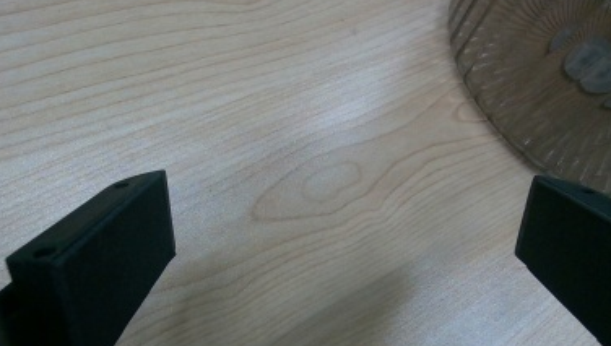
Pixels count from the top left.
[request] How much distance separates the camera from the spot at pixel x=485, y=327?
A. 0.080 m
B. 0.116 m
[reply] B.
[request] how far away is the spot at pixel x=36, y=70 from the camera in this shot
A. 0.133 m
B. 0.312 m
C. 0.203 m
[reply] A.
[request] the spot at pixel x=142, y=187 or the spot at pixel x=325, y=324 nearer to camera
A. the spot at pixel x=325, y=324
B. the spot at pixel x=142, y=187
[reply] B.
[request] Find the distance between the spot at pixel x=60, y=111 and the camera.
A. 0.127 m
B. 0.263 m
[reply] A.
[request] How long would a straight line from the spot at pixel x=485, y=327 to the spot at pixel x=216, y=124 be?
A. 0.054 m
B. 0.118 m
C. 0.260 m
D. 0.025 m
[reply] B.
[request] Estimate how far from the lens the spot at pixel x=216, y=124 is.
A. 0.075 m
B. 0.134 m
[reply] B.
[request] How far from the camera would you say the spot at pixel x=424, y=218 is?
A. 0.074 m
B. 0.405 m
C. 0.130 m
D. 0.229 m
[reply] C.
